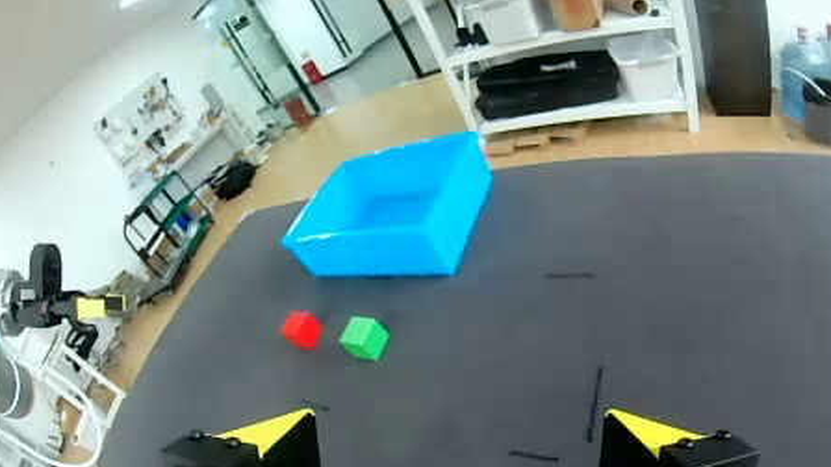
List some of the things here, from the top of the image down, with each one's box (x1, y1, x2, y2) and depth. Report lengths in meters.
- white plastic storage box: [607, 33, 679, 102], 1.385 m
- black case: [475, 50, 620, 120], 1.724 m
- blue plastic bin: [282, 132, 492, 276], 0.523 m
- red cube: [282, 311, 323, 348], 0.404 m
- green cube: [339, 317, 390, 361], 0.354 m

